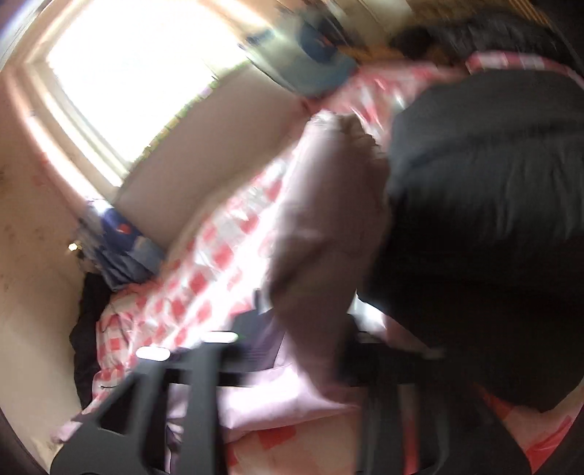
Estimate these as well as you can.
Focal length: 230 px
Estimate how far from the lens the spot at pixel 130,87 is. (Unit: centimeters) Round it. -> About 74 cm.
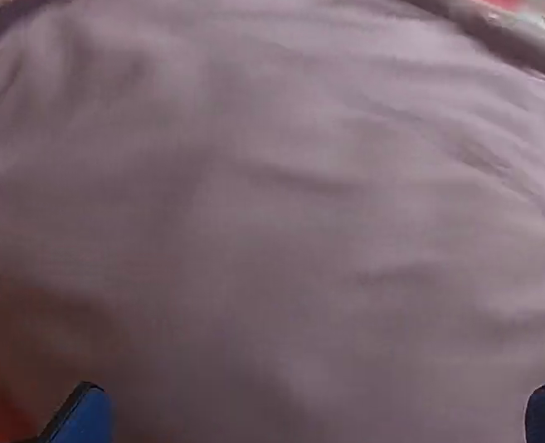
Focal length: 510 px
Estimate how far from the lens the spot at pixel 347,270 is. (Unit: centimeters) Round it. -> About 16 cm.
